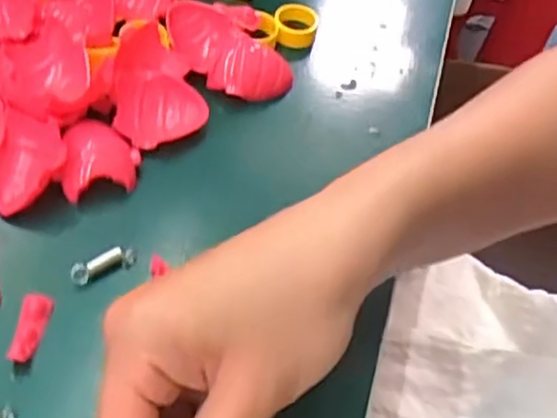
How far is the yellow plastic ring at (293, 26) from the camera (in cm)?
39.4
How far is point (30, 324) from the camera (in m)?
0.269
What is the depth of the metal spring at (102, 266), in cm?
29.1
